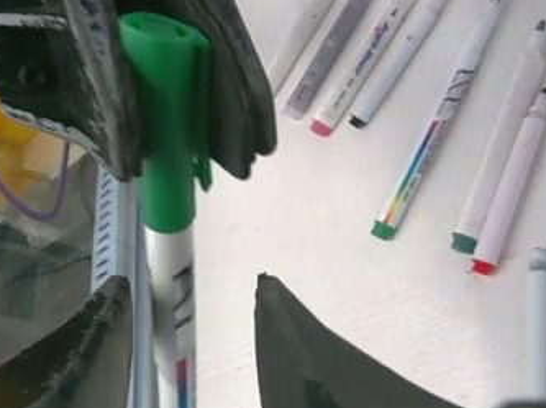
the green cap at (168, 53) sideways correction (cm; count right as positive):
-0.4
